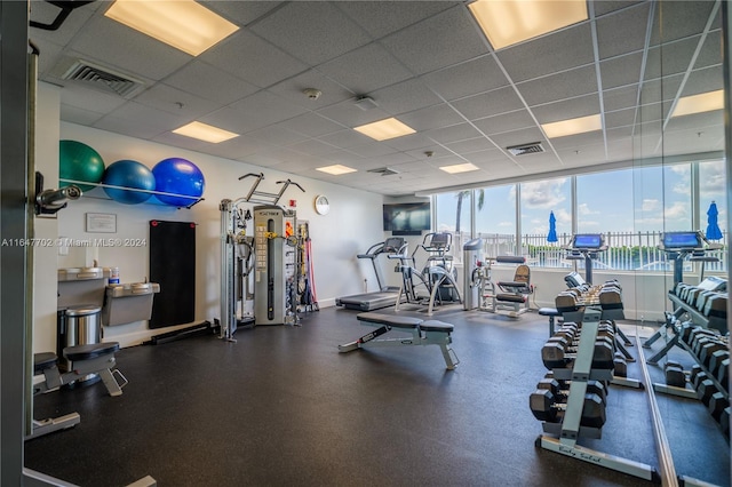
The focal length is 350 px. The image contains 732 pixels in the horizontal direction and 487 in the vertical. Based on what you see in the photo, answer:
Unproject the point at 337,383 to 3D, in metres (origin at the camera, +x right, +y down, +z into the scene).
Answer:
(-0.26, 1.31, 3.24)

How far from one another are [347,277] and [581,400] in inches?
248

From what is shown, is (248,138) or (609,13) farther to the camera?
(248,138)

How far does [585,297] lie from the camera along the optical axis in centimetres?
264

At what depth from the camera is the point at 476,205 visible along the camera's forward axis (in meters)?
8.67

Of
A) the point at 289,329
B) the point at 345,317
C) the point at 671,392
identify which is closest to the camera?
the point at 671,392

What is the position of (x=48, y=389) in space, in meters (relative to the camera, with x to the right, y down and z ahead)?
(-2.33, 1.07, 2.54)

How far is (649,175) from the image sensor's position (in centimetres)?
318

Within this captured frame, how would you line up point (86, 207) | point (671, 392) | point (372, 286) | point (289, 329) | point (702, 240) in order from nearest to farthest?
1. point (702, 240)
2. point (671, 392)
3. point (86, 207)
4. point (289, 329)
5. point (372, 286)

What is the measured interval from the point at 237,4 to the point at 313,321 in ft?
15.8

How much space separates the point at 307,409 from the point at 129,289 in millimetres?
2893

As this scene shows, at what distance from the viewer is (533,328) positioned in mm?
5398

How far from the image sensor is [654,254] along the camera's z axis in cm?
326

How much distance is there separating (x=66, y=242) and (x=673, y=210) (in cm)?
590

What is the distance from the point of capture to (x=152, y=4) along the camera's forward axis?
7.48ft

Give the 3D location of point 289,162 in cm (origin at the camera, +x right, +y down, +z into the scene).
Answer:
(-134, -142, 611)

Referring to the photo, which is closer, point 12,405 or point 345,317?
point 12,405

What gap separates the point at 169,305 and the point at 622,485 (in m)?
5.27

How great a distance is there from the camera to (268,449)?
7.14 feet

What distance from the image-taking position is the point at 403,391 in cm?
307

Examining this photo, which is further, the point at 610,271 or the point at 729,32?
the point at 610,271

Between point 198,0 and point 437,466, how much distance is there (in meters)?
3.22

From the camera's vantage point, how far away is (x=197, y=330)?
200 inches
